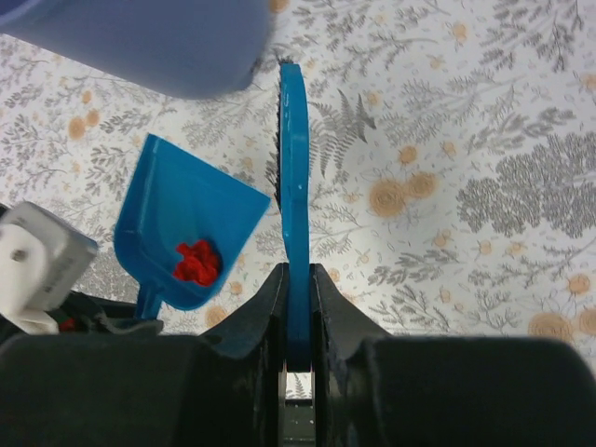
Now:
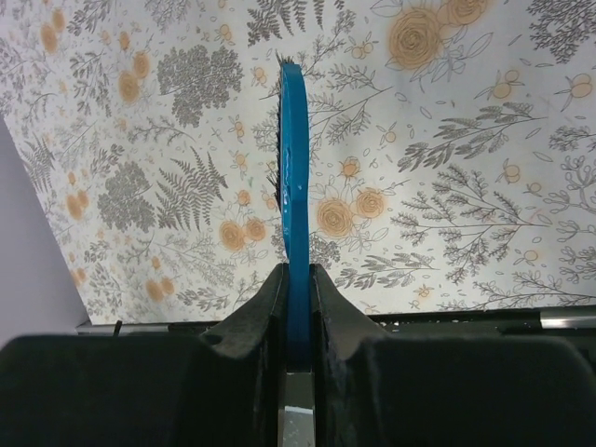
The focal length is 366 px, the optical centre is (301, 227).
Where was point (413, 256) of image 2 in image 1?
hidden
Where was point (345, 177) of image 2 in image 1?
hidden
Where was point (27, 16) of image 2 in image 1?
[60, 107]
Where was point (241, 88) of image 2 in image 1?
hidden
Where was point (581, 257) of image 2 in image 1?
hidden
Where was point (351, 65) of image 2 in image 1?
[342, 206]
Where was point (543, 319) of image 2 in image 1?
hidden
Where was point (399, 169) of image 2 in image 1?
[369, 282]
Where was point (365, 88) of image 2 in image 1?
[350, 222]
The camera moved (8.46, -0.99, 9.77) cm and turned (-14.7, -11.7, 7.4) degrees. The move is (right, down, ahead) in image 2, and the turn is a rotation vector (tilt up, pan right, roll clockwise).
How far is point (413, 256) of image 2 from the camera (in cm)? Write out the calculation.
Same point in image 1: hidden, so can't triangulate
Depth ≈ 33.8 cm
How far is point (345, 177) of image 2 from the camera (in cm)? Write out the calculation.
Same point in image 1: hidden, so can't triangulate
Depth ≈ 35.0 cm
